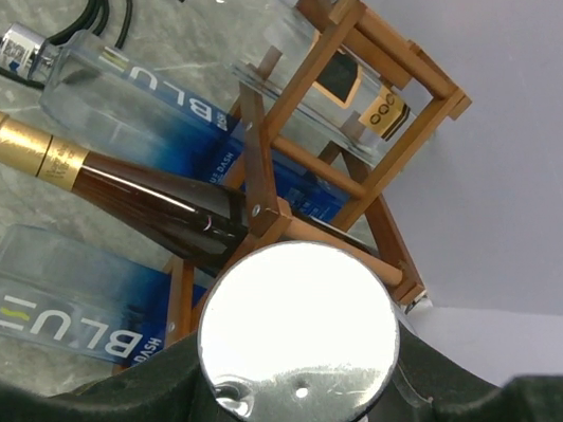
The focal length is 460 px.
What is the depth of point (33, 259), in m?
0.309
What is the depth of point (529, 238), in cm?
49.7
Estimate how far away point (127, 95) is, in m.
0.344
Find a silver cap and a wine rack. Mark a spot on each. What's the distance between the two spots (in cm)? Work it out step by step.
Silver cap: pixel (300, 322), depth ≈ 7.7 cm
Wine rack: pixel (412, 63), depth ≈ 33.4 cm
Difference across the image ≈ 16.0 cm
Depth difference = 33.4 - 7.7 = 25.7 cm
Total distance = √(difference across the image² + depth difference²) = √(16.0² + 25.7²) = 30.3 cm
